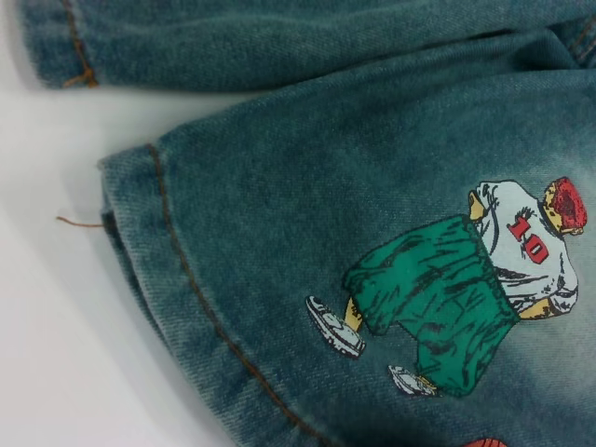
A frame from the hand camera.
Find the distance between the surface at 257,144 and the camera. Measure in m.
Depth: 0.170 meters.

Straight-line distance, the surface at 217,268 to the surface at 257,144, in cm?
Estimated: 4.0 centimeters.

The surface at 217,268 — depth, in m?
It's 0.154 meters away.

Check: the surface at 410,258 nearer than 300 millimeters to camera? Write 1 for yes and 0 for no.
1

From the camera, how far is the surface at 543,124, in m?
0.232 meters, roughly.

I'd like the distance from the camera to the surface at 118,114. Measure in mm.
Roughly 168 millimeters.

